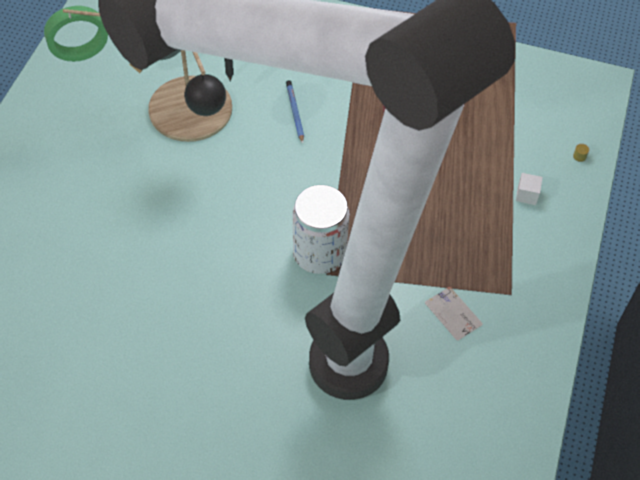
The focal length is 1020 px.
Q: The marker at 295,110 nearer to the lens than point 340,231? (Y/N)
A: N
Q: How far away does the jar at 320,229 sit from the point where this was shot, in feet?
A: Roughly 5.2 feet.
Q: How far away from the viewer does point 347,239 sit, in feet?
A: I'd estimate 5.5 feet.
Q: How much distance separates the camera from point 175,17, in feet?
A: Its depth is about 3.7 feet.
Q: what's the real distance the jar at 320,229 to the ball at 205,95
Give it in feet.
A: Roughly 0.9 feet in a straight line.
